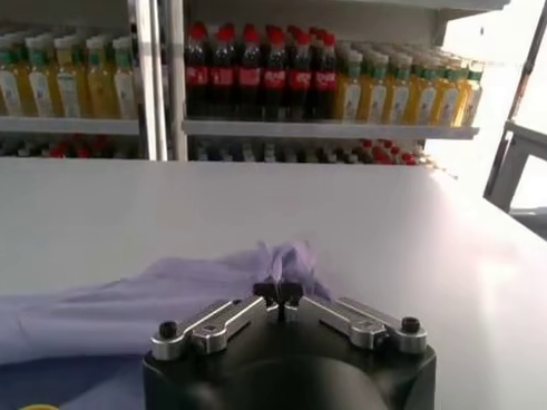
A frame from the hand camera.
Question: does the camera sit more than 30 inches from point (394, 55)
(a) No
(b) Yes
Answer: (b)

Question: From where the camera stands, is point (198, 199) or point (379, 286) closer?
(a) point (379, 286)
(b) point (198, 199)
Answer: (a)

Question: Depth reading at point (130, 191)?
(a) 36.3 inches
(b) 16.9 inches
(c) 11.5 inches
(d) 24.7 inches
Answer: (b)

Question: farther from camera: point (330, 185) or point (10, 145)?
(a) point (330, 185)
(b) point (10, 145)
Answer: (b)

